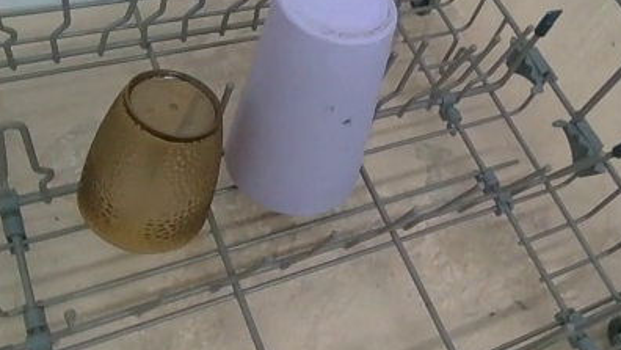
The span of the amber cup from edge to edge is 6.4 centimetres.
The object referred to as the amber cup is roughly 9.8 centimetres long.
